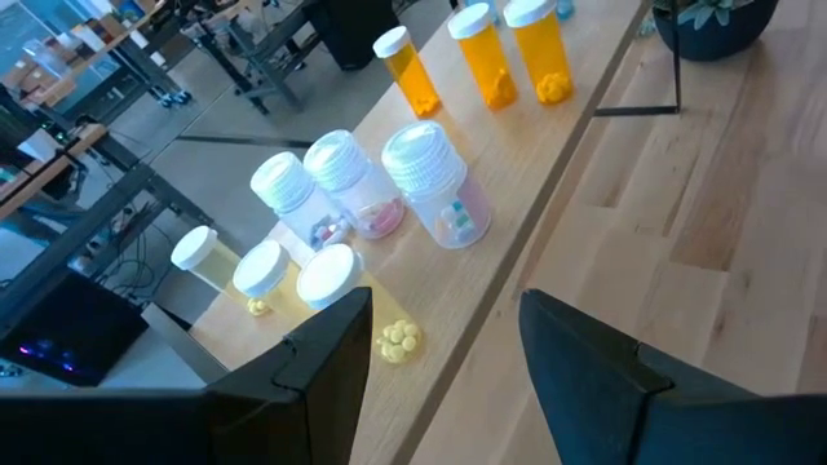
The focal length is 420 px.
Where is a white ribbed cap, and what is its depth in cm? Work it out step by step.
Position in the image: (282, 185)
Edges: (264, 163), (301, 200)
Size in the image = sqrt((301 - 264)**2 + (200 - 163)**2) = 52 px
Real size ~ 3.2 cm
Distance from the camera = focal length * real size / size in the image = 420 * 3.2 / 52 = 25.8 cm
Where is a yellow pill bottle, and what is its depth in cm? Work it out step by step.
Position in the image: (544, 70)
Edges: (521, 54), (562, 45)
Size in the image = sqrt((562 - 521)**2 + (54 - 45)**2) = 42 px
Real size ~ 2.3 cm
Distance from the camera = focal length * real size / size in the image = 420 * 2.3 / 42 = 23.0 cm
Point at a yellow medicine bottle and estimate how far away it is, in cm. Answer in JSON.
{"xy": [394, 49], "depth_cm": 28.6}
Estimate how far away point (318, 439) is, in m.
0.062
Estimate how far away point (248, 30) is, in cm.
320.9
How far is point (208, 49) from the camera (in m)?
3.413
